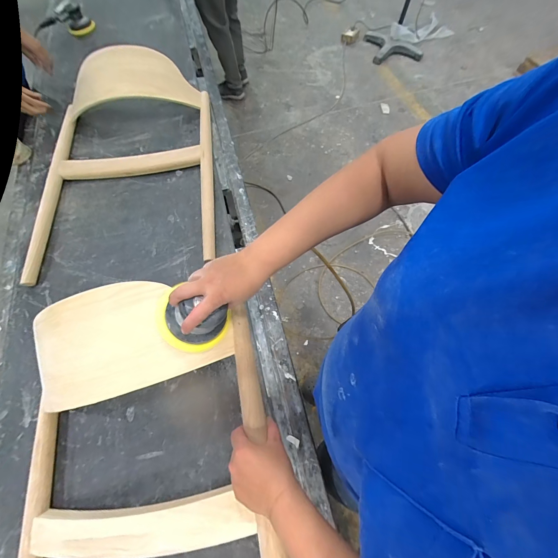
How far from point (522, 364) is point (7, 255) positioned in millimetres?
1110

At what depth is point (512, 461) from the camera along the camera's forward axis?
136 mm

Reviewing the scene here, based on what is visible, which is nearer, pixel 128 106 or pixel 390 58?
pixel 128 106

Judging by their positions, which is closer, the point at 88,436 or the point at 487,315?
the point at 487,315

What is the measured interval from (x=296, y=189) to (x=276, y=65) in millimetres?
1320

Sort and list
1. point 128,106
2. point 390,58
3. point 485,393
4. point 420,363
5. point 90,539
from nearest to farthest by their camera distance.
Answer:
point 485,393, point 420,363, point 90,539, point 128,106, point 390,58

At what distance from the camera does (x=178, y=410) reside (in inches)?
23.78

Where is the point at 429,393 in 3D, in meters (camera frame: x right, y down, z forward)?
(0.106, 0.080, 0.192)

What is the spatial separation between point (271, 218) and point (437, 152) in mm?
1415

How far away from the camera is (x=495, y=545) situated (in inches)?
5.13

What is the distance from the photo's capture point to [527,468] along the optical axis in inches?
5.20

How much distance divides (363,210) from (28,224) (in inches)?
38.33

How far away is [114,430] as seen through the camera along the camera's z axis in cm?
58.6

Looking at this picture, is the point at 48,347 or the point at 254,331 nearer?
the point at 48,347

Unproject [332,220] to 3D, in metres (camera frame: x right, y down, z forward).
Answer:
(0.074, -0.081, 0.377)

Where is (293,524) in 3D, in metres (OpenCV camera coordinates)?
(0.016, 0.282, 0.315)

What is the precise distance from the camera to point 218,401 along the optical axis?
0.611 m

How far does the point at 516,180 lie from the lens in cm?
17.9

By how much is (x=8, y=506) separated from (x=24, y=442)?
10.9 centimetres

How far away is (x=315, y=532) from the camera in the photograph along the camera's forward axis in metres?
0.310

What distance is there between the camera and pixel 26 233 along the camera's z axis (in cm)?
80.6

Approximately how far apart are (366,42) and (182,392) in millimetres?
2709

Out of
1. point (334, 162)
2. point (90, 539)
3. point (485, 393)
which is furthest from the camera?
point (334, 162)
